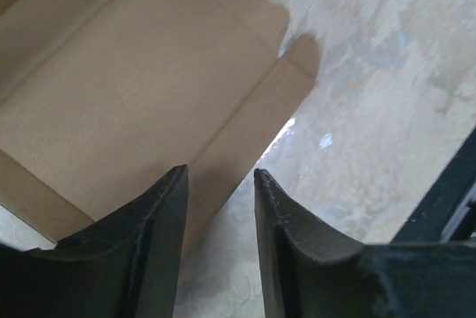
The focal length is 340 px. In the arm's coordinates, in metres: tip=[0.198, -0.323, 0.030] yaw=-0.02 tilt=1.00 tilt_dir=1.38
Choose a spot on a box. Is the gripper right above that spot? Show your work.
Box: at (115, 60)
Where the gripper would land: (209, 175)
Offset right in the image ≈ -0.047 m
Offset up in the image ≈ 0.053 m
Image right, in the arm's axes = (cos(yaw), sin(yaw)) = (cos(-0.02), sin(-0.02)) = (1.000, -0.020)
Image up, in the arm's axes = (-sin(yaw), cos(yaw)) = (0.020, 1.000)
Move = offset right × image right + offset up × image up = -0.047 × (1.000, -0.020) + 0.053 × (0.020, 1.000) = (-0.046, 0.054) m
Goal = tip + move = (0.198, -0.323) + (-0.046, 0.054) = (0.152, -0.269) m
Length of the move = √((-0.046)² + 0.054²) = 0.071 m
Lined up (within 0.02 m)? 0.071 ≥ 0.02, so no
